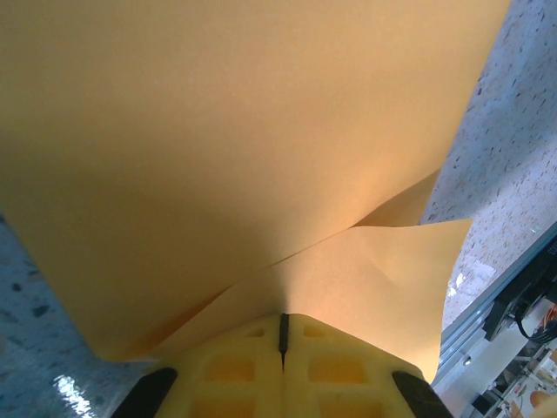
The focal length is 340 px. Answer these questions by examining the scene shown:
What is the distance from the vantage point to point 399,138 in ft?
0.278

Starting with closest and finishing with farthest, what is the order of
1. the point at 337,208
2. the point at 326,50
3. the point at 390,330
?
the point at 326,50
the point at 337,208
the point at 390,330

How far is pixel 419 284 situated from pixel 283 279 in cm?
5.4

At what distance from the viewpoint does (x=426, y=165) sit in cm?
10.0

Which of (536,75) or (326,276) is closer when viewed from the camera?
(326,276)

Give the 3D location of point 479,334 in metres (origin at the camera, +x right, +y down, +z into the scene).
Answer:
(0.185, 0.116, 0.308)

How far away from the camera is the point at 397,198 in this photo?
99 millimetres

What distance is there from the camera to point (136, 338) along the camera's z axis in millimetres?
65

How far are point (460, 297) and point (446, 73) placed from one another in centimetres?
16.5

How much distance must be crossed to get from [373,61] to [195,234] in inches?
1.91

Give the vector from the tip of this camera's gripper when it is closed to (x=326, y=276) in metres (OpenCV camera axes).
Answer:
(0.012, -0.015, 0.001)

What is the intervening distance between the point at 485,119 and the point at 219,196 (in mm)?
98

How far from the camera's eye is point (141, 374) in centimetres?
7.1

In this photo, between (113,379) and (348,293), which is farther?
(348,293)

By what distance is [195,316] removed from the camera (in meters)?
0.072

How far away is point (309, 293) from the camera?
9.3cm

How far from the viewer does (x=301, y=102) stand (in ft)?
0.202

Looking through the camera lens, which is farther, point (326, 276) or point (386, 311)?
point (386, 311)

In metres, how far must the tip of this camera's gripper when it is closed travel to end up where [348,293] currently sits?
0.024

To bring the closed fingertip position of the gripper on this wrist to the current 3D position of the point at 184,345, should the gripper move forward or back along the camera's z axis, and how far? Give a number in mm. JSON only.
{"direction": "back", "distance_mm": 20}

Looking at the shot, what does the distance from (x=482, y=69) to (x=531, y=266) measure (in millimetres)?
281

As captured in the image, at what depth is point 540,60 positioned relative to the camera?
0.377 feet

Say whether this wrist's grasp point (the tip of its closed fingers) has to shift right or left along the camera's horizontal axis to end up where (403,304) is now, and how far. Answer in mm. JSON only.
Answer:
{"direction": "right", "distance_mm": 42}

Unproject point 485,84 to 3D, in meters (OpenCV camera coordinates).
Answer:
(0.062, -0.037, 0.100)

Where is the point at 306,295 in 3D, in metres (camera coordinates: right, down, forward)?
(0.008, 0.024, 0.093)

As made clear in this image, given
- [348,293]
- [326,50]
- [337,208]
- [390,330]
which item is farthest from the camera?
[390,330]

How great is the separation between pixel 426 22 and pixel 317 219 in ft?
0.159
